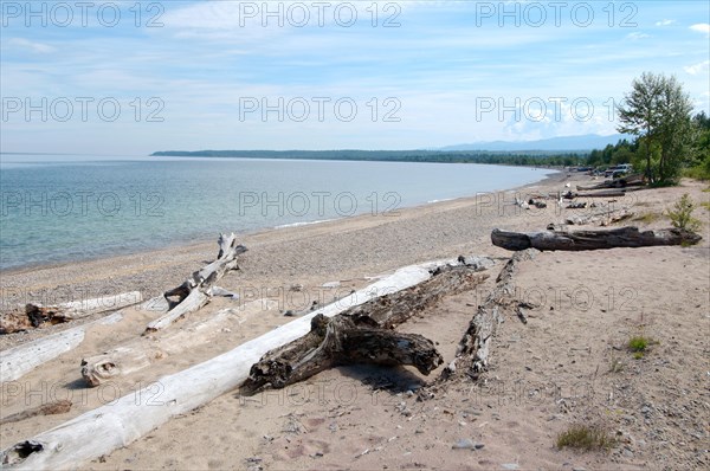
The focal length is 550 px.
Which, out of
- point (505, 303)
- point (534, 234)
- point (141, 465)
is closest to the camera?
point (141, 465)

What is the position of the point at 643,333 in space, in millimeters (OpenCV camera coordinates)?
(3791, 1284, 7277)

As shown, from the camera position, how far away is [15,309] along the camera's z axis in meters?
10.3

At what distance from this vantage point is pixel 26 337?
30.9 feet

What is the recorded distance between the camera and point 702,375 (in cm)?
601

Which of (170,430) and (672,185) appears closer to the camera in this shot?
(170,430)

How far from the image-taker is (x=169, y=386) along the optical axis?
6125mm

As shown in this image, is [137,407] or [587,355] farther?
[587,355]

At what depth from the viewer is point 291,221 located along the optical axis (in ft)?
106

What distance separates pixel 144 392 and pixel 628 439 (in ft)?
15.8

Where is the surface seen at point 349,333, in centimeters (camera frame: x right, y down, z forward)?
(-7, 124, 701)

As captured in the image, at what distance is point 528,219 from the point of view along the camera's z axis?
23.9 meters

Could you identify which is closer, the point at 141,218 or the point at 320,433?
the point at 320,433

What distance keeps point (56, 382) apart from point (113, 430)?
2508 mm

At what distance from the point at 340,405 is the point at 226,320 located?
12.4ft

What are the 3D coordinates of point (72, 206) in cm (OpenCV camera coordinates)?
(-2093, -215, 4103)

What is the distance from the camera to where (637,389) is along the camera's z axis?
18.9 ft

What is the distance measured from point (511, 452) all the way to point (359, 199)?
43856 mm

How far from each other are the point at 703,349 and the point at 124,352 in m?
7.39

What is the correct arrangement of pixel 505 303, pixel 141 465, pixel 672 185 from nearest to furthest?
pixel 141 465
pixel 505 303
pixel 672 185

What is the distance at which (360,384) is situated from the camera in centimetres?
651

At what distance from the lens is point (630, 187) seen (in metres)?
35.1

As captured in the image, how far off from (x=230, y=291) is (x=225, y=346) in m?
3.38
